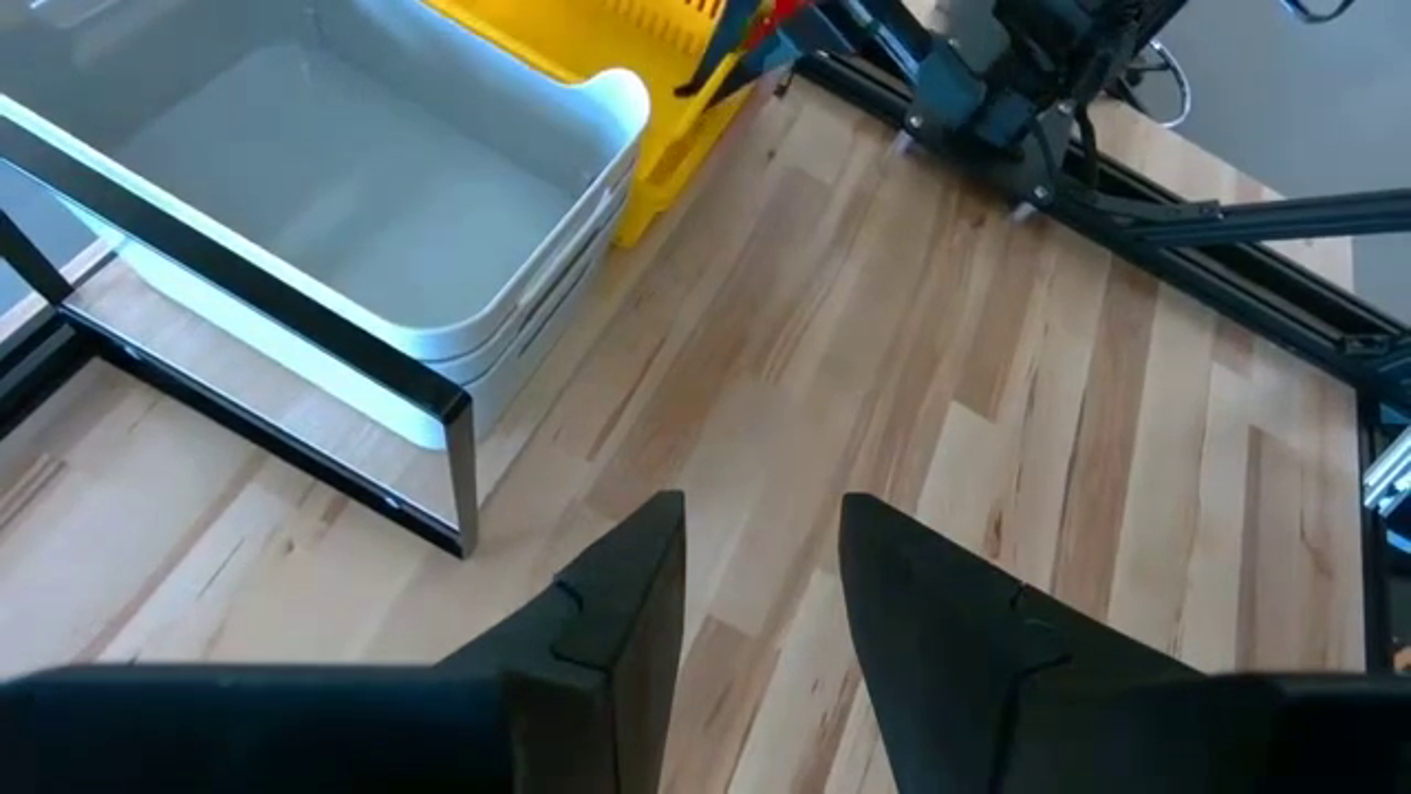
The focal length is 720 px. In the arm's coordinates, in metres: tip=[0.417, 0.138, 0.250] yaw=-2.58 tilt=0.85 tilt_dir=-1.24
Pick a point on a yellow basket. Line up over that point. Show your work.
Yellow basket: at (576, 36)
Where the gripper would land: (600, 688)
Error right in the picture ≈ -0.045 m
Error up in the picture ≈ 0.356 m
Picture right, in the arm's axes = (cos(yaw), sin(yaw)) = (cos(-2.58), sin(-2.58)) = (-0.846, -0.533)
Picture up, in the arm's axes = (-sin(yaw), cos(yaw)) = (0.533, -0.846)
Move = error right * picture right + error up * picture up = -0.045 * (-0.846, -0.533) + 0.356 * (0.533, -0.846) = (0.228, -0.277) m
Goal = tip + move = (0.417, 0.138) + (0.228, -0.277) = (0.645, -0.139) m
Distance to move = sqrt(0.228^2 + (-0.277)^2) = 0.359 m
Lined up before the move (within 0.02 m)? 0.359 >= 0.02, so no
